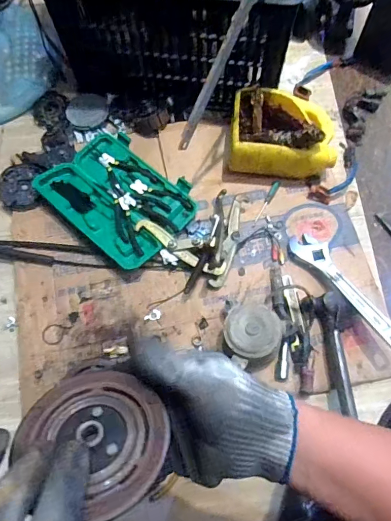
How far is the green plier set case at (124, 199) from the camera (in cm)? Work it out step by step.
Edge pixels: (55, 165), (157, 254)
Actual size ≈ 28.0 cm
Apparent size = sqrt((157 - 55)^2 + (254 - 165)^2) = 135 px
Focal length ≈ 400 px
Depth = focal length * actual size / apparent size = 400 * 28.0 / 135 = 83.0 cm
